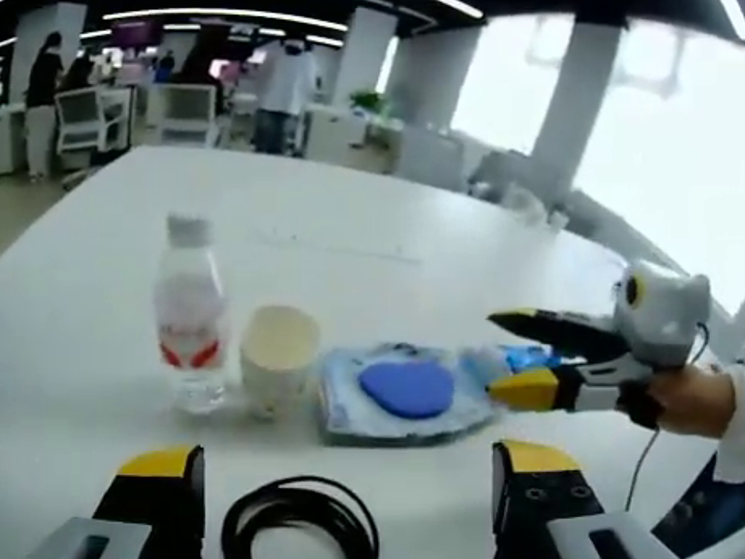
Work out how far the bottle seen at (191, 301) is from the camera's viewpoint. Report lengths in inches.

8.2 in.

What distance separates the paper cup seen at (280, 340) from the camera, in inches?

10.5 in.

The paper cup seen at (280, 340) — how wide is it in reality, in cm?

5.4 cm.

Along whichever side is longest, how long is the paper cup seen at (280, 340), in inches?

3.8 in.

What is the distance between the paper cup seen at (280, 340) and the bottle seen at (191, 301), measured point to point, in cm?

8.2 cm.

